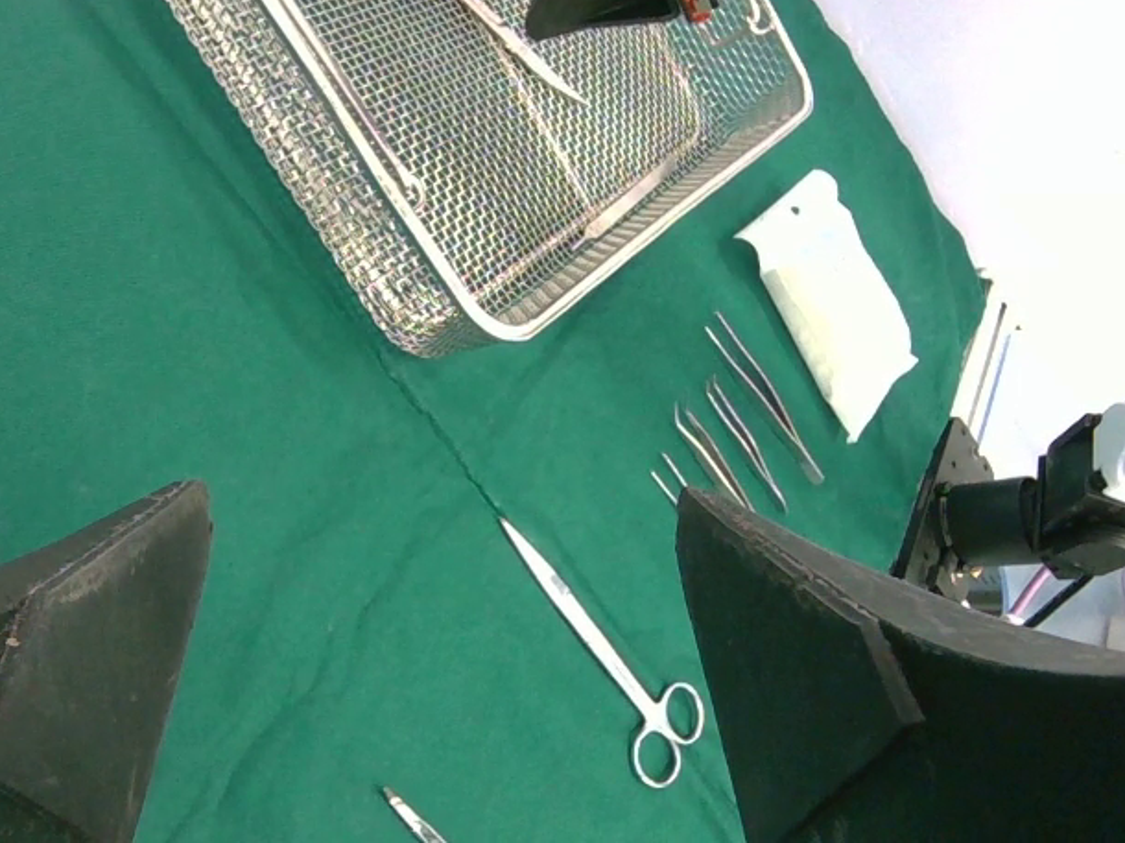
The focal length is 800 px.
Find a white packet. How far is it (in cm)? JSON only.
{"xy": [836, 303], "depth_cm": 52.9}
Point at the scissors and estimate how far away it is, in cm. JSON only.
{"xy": [657, 727], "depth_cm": 39.7}
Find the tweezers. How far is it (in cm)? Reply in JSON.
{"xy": [755, 377], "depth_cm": 51.2}
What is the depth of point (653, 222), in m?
0.382
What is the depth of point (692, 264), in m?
0.501
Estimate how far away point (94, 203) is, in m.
0.298
